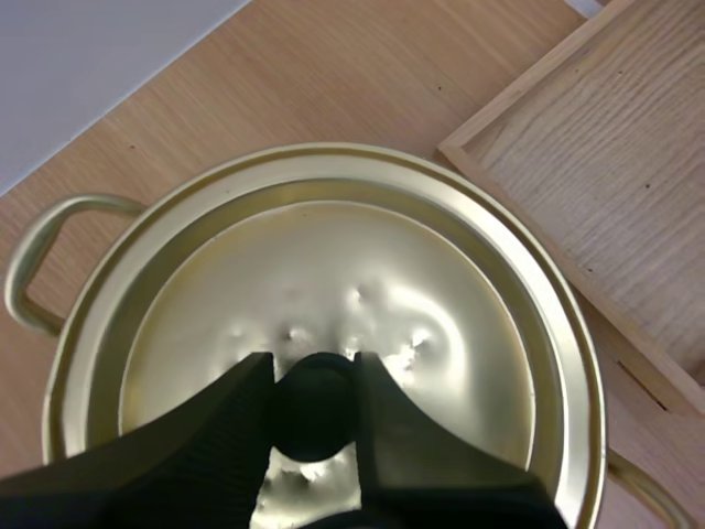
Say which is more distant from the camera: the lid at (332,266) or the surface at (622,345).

surface at (622,345)

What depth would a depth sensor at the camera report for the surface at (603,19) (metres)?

0.207

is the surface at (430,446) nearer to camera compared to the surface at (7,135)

yep

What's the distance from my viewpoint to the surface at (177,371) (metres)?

0.142

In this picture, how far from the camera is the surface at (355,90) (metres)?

0.233

